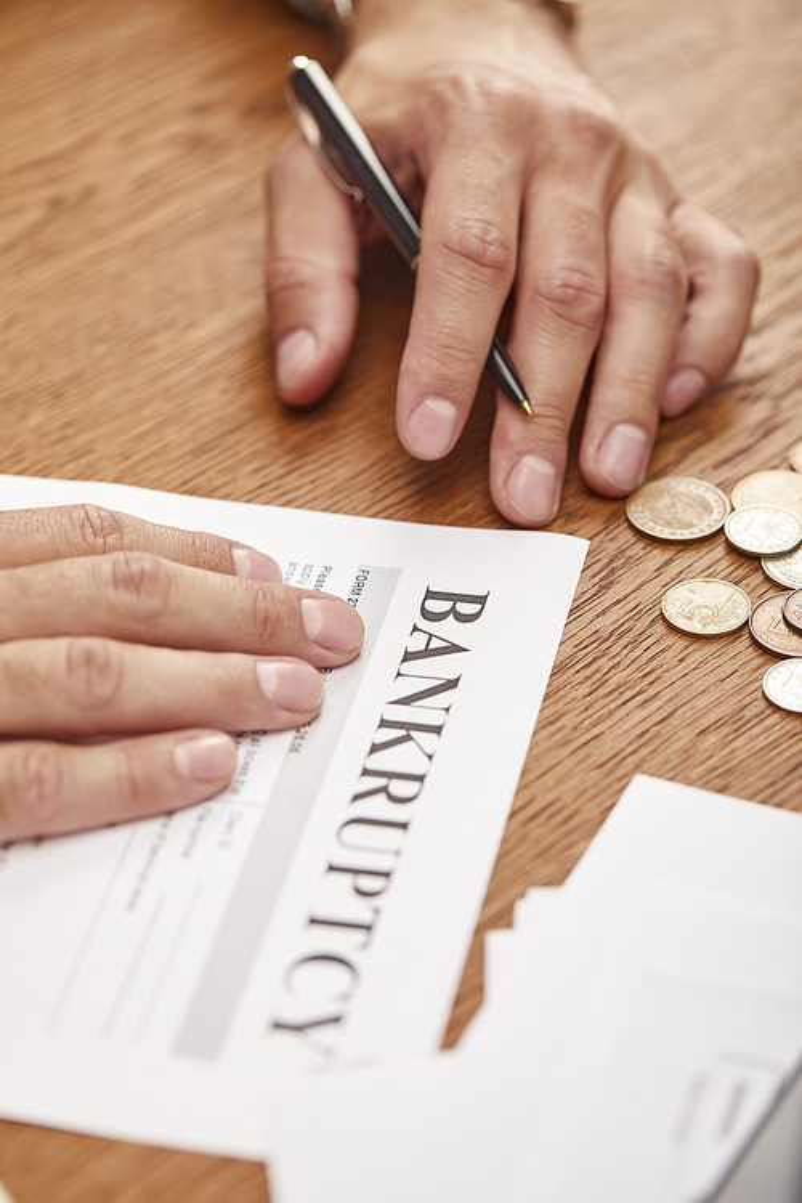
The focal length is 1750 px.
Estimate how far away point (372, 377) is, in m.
0.458
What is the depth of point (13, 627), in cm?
38.0
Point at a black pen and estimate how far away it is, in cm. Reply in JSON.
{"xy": [371, 183], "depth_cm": 45.4}
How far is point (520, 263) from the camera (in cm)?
44.9
